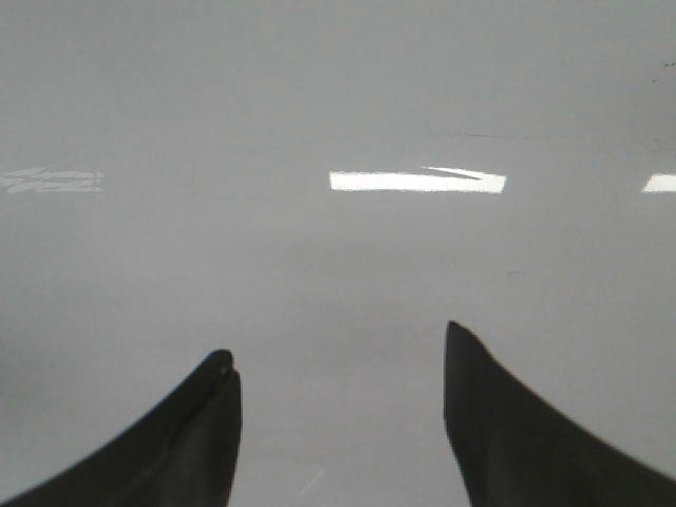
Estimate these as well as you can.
> The point at x=134, y=88 is less than 52 cm from camera, true?
yes
> From the viewpoint of this shot, is the point at x=522, y=43 under 70 cm away?
yes
> Work out how far the point at x=153, y=228 is from the camera's viewpoint. I need it in cm.
40.1 cm
